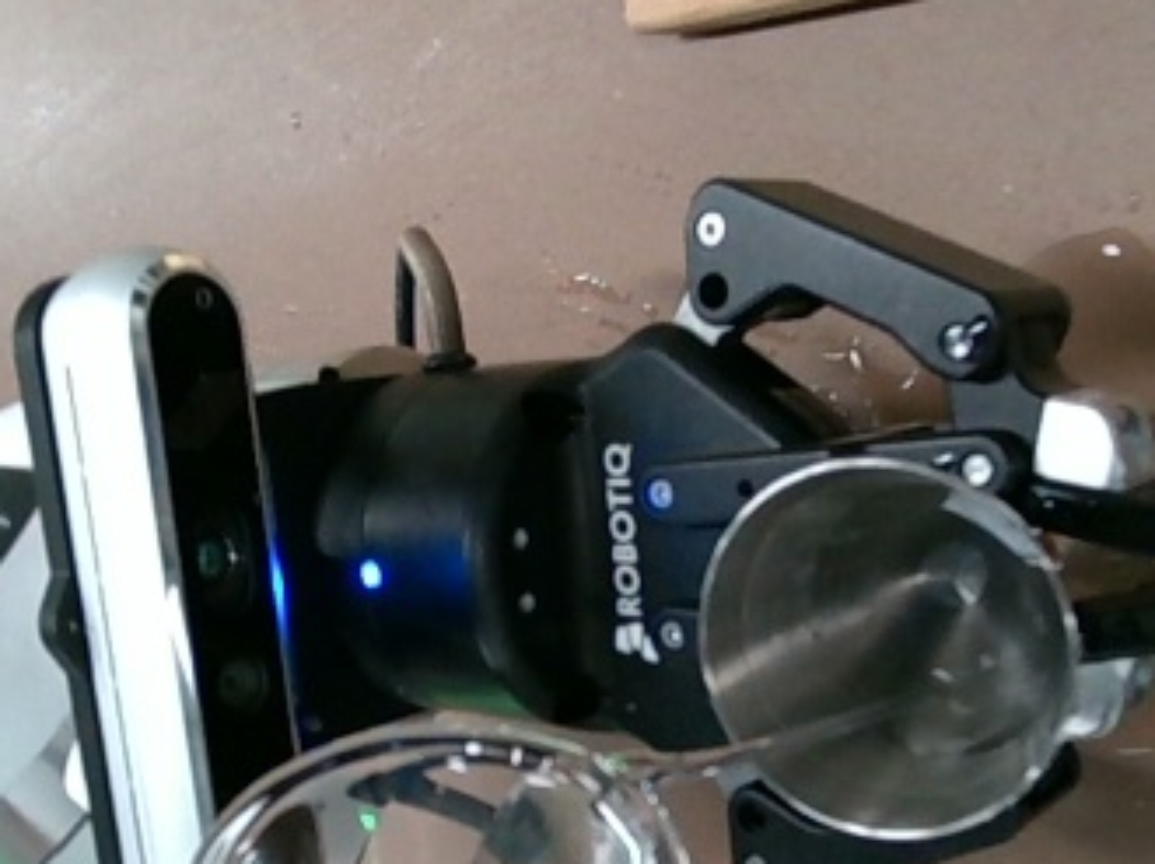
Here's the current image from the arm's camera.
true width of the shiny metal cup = 0.049 m.
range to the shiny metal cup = 0.184 m.
